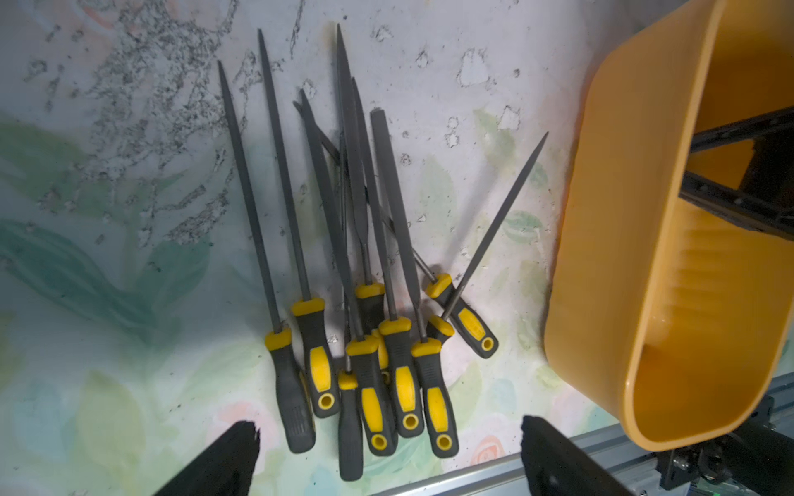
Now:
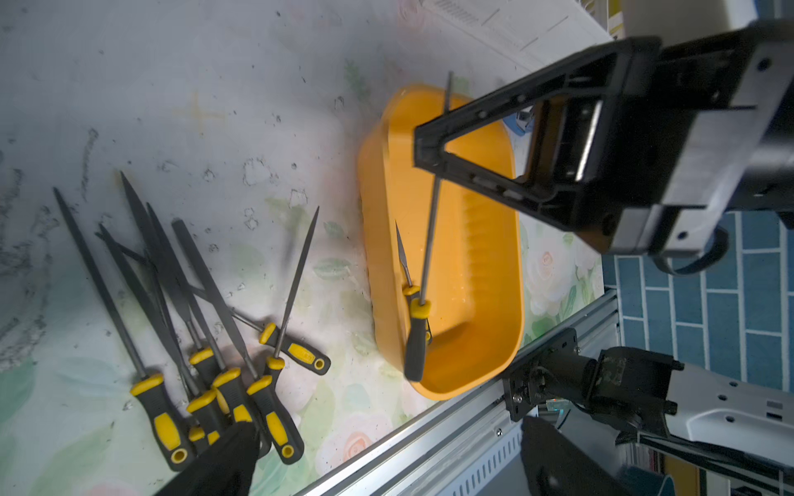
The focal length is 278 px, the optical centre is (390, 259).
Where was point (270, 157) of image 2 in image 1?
[494, 52]
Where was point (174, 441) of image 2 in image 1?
[324, 383]
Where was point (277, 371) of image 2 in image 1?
[445, 337]
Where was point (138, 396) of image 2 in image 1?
[297, 317]
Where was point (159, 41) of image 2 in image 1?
out of view
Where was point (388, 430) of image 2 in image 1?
hidden
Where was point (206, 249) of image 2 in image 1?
[398, 158]
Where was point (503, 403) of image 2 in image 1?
[653, 461]
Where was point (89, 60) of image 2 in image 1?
out of view
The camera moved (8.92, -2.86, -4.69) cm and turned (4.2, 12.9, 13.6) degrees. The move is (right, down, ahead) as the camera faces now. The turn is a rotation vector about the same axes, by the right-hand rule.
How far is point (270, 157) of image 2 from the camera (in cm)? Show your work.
In image 1: (494, 52)
Lens distortion: small, but non-square pixels can throw off triangulation
Estimated depth ~ 21.7 cm
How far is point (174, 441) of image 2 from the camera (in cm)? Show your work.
In image 1: (324, 383)
Lens distortion: small, but non-square pixels can throw off triangulation
Estimated depth ~ 17.6 cm
